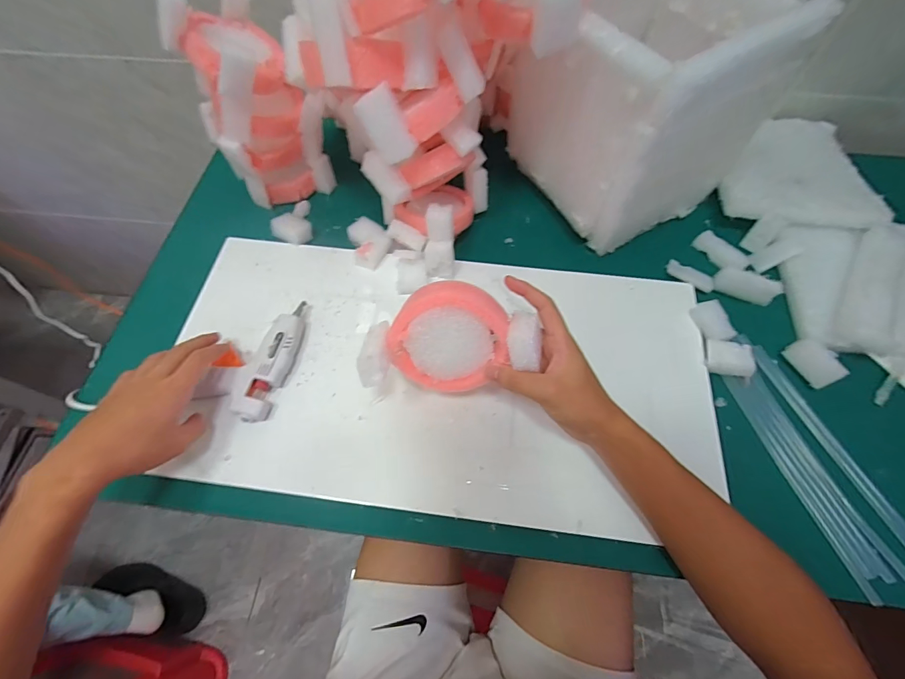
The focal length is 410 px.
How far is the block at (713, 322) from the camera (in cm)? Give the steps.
Endpoints: (701, 302), (724, 340)
Real size ≈ 5.1 cm
Apparent size = √((724 − 701)² + (340 − 302)²) = 44 px
Depth = focal length × real size ÷ apparent size = 410 × 5.1 ÷ 44 = 47.5 cm
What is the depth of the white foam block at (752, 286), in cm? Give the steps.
Endpoints: (714, 274), (780, 295)
Real size ≈ 8.2 cm
Apparent size = √((780 − 714)² + (295 − 274)²) = 69 px
Depth = focal length × real size ÷ apparent size = 410 × 8.2 ÷ 69 = 48.7 cm
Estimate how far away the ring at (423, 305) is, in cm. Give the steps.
Endpoints: (386, 336), (507, 336)
Real size ≈ 10.9 cm
Apparent size = 507 − 386 = 121 px
Depth = focal length × real size ÷ apparent size = 410 × 10.9 ÷ 121 = 36.9 cm
